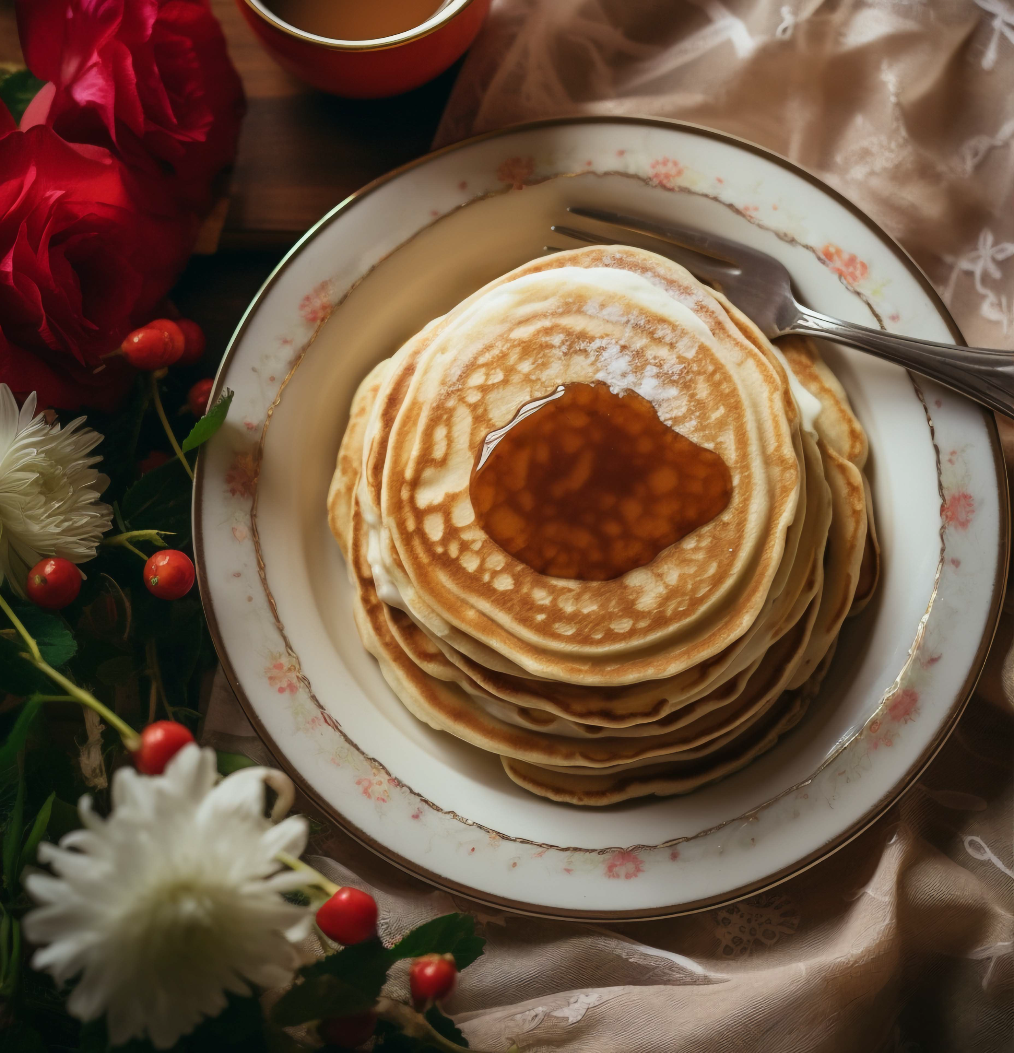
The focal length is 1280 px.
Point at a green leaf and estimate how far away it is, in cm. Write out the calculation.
Position in the image: (336, 985)
Opposite edges: (274, 1020), (389, 954)
Size in the image = √((389 - 274)² + (1020 - 954)²) = 133 px
Actual size ≈ 3.6 cm
Depth = focal length × actual size / size in the image = 1280 × 3.6 / 133 = 34.6 cm
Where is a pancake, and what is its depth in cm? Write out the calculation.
Position in the image: (643, 626)
Opposite edges: (441, 318), (770, 743)
Size in the image = √((770 - 441)² + (743 - 318)²) = 537 px
Actual size ≈ 17.3 cm
Depth = focal length × actual size / size in the image = 1280 × 17.3 / 537 = 41.2 cm
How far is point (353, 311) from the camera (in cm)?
45.5
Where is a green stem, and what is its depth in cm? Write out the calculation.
Position in the image: (168, 428)
Opposite edges: (152, 374), (191, 478)
Size in the image = √((191 - 152)² + (478 - 374)²) = 111 px
Actual size ≈ 3.9 cm
Depth = focal length × actual size / size in the image = 1280 × 3.9 / 111 = 45.0 cm
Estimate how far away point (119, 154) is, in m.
0.44
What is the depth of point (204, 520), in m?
0.43
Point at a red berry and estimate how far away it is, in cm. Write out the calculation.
Position in the image: (349, 916)
Opposite edges: (317, 924), (376, 910)
Size in the image = √((376 - 317)² + (924 - 910)²) = 61 px
Actual size ≈ 1.7 cm
Depth = focal length × actual size / size in the image = 1280 × 1.7 / 61 = 35.7 cm
